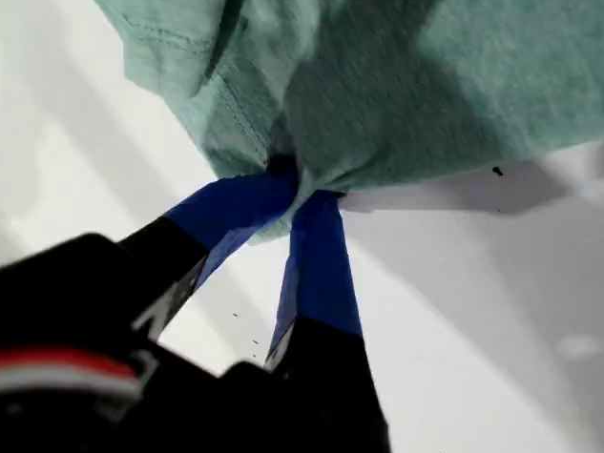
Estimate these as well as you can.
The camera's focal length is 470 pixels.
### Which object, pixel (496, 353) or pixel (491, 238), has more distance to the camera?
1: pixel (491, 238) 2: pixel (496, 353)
2

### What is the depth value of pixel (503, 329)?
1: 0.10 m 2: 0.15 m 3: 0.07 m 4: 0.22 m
2

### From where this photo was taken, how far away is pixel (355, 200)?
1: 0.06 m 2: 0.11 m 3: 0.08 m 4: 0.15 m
4

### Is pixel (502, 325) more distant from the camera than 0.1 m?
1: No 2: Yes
2

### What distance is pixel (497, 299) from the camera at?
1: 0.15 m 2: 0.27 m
1

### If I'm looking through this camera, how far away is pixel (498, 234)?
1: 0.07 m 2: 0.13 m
2

